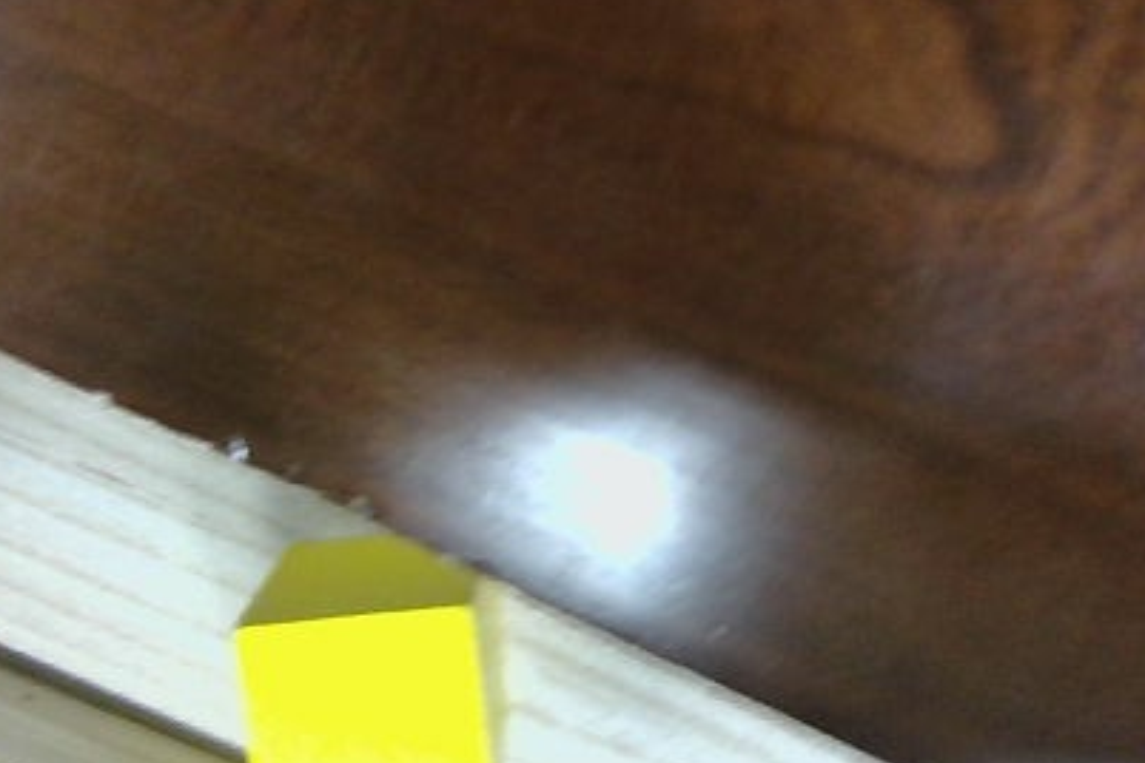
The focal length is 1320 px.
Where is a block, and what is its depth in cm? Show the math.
Pixel: (368, 653)
Edge pixels: (246, 699), (493, 674)
Size in pixels = sqrt((493 - 246)**2 + (699 - 674)**2) = 248 px
Real size ~ 5.1 cm
Distance = focal length * real size / size in pixels = 1320 * 5.1 / 248 = 27.1 cm
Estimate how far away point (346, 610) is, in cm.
27.5
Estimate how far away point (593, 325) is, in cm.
21.8
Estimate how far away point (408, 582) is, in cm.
28.8
